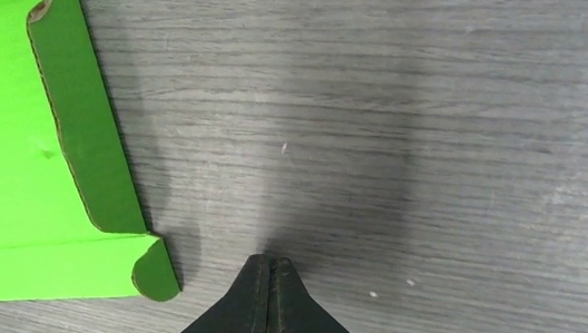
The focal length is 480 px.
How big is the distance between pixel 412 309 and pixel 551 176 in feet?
0.172

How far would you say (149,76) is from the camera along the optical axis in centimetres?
14.2

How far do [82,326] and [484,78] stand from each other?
16.6 centimetres

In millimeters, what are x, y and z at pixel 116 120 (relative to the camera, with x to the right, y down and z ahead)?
(-55, -14, 150)

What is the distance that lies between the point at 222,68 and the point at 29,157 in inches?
3.17

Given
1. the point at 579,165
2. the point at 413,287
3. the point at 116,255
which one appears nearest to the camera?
the point at 579,165

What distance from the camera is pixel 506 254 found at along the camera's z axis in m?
0.128

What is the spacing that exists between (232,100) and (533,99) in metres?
0.077

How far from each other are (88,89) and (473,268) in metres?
0.121

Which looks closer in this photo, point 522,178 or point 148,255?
point 522,178

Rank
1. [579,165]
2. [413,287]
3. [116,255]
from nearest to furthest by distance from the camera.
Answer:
[579,165], [413,287], [116,255]

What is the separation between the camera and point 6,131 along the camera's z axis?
0.163m

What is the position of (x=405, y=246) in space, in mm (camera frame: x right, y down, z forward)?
(31, 23, 135)

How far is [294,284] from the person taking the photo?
11.4 centimetres

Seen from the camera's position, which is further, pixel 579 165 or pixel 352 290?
pixel 352 290

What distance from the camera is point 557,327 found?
5.10 inches

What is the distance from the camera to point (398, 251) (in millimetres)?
136

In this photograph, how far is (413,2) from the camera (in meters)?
0.118

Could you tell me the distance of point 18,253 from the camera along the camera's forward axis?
0.176 metres

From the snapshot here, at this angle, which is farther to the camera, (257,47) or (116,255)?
(116,255)

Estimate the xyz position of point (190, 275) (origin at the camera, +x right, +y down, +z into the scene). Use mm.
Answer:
(-35, 37, 159)

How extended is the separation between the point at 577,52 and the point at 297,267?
0.091m

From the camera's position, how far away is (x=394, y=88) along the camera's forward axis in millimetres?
124
